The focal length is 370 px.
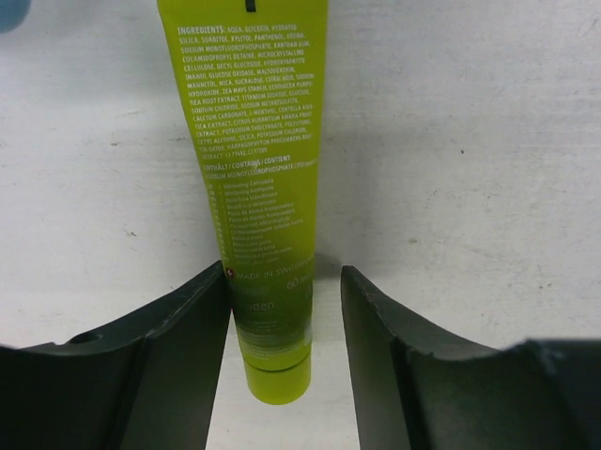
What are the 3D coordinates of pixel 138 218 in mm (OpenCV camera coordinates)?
(-61, -4, 140)

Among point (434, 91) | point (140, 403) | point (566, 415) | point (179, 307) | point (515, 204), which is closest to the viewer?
point (566, 415)

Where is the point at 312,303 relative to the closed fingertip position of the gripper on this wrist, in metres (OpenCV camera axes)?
(0.010, 0.013, -0.001)

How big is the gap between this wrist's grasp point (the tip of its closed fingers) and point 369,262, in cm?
3.4

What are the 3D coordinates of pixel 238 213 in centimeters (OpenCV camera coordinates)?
(-1.8, -0.5, 11.2)

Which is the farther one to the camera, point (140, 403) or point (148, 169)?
point (148, 169)

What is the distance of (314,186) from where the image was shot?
4.73 inches

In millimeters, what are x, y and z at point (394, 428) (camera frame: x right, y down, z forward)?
(18, 37, 68)

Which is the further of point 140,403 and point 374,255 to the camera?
point 374,255

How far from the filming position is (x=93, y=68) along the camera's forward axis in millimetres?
112

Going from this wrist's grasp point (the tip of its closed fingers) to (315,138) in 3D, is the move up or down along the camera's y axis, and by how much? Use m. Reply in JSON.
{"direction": "up", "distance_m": 0.045}

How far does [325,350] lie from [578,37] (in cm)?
15.3

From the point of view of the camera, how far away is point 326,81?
0.377ft

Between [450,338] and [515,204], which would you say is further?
[515,204]

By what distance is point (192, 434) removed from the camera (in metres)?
0.096

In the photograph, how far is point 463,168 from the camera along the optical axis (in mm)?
131

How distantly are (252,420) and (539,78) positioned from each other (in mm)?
210

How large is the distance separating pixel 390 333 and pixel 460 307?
0.334 ft

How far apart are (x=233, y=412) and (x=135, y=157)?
15.2cm

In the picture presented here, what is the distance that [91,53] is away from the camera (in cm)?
11.0

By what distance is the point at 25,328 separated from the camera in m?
0.170

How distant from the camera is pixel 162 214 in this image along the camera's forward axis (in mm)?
139

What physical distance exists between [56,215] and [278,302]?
9.1 centimetres

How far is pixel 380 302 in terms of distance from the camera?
0.328 feet

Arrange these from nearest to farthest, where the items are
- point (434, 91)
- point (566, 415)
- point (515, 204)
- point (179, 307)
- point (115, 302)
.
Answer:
point (566, 415) → point (179, 307) → point (434, 91) → point (515, 204) → point (115, 302)

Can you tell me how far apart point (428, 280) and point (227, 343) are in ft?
0.319

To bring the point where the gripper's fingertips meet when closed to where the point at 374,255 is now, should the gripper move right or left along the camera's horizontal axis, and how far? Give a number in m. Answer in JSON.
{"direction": "right", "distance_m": 0.036}
